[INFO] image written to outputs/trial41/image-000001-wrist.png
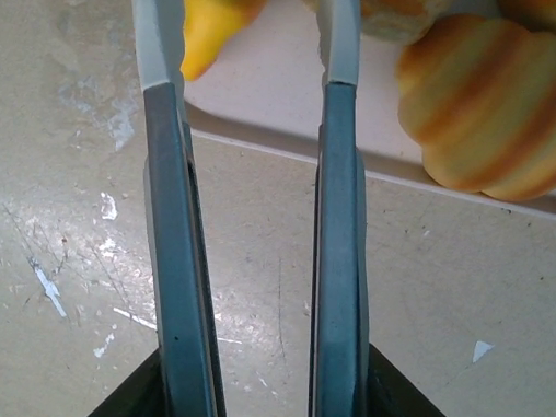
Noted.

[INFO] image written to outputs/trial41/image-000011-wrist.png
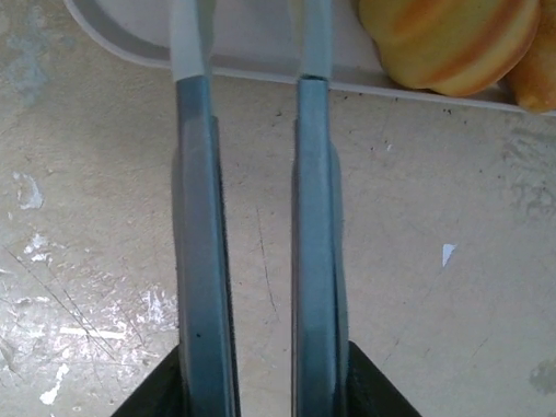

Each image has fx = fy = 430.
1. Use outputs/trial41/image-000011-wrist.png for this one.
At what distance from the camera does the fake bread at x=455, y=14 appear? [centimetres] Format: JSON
{"estimate_cm": 16.7}
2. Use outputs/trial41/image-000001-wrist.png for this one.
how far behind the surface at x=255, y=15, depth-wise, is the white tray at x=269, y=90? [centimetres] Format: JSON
{"estimate_cm": 2.7}
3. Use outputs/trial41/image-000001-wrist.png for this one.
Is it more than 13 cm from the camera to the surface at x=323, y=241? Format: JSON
{"estimate": false}
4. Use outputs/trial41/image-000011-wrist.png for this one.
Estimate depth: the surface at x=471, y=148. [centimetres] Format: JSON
{"estimate_cm": 24.3}
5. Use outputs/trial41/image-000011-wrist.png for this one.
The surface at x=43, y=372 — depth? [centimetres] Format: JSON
{"estimate_cm": 17.2}
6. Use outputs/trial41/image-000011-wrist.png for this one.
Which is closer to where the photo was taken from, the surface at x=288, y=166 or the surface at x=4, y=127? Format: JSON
{"estimate": "surface at x=4, y=127"}
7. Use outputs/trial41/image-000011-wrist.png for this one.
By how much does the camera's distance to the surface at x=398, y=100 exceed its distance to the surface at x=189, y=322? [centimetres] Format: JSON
{"estimate_cm": 14.2}
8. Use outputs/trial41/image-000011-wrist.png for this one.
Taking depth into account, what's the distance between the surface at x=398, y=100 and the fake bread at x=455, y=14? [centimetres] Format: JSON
{"estimate_cm": 5.5}
